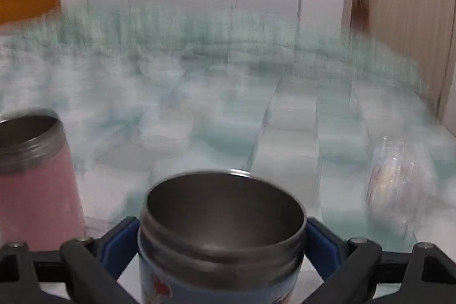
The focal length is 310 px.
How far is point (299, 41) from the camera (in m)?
0.947
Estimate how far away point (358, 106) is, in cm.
72.7
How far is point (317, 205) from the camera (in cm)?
33.5
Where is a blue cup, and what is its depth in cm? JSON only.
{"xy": [220, 235], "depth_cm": 14.0}
